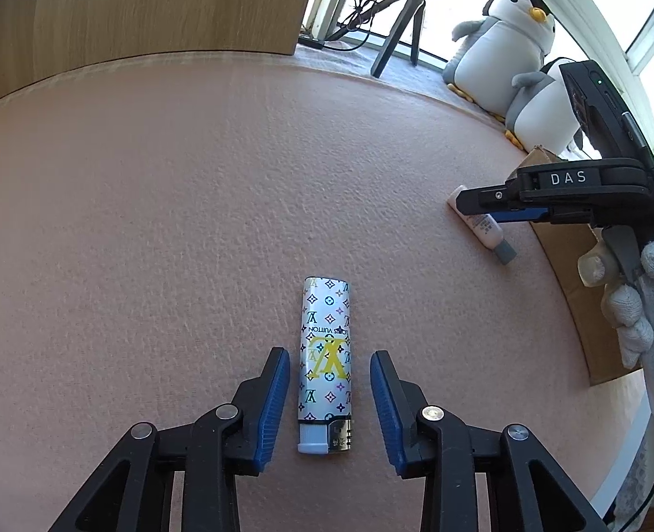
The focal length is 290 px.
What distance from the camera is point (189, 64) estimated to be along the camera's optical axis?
9.53 inches

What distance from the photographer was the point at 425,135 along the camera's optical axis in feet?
0.922

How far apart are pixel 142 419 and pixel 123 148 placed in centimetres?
17.9

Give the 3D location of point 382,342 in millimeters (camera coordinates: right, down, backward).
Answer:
(29, 40, -148)

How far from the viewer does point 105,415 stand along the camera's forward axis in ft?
0.292

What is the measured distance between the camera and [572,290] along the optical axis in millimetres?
217

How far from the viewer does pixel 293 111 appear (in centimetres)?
23.1

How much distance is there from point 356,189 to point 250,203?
0.247 ft

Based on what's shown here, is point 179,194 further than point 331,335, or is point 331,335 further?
point 179,194

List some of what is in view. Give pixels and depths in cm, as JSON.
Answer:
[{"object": "pink felt counter", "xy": [163, 222], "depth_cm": 14.5}]

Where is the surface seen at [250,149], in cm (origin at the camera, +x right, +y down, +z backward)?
(-5.4, -8.3, -19.2)

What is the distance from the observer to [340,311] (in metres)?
0.137

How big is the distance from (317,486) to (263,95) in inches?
11.60

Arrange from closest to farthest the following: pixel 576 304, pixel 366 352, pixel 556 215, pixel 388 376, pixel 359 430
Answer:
1. pixel 388 376
2. pixel 359 430
3. pixel 366 352
4. pixel 556 215
5. pixel 576 304

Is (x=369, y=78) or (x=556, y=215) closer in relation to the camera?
(x=556, y=215)

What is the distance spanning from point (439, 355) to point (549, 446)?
0.135m

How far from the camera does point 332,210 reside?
184 millimetres

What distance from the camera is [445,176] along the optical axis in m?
0.249
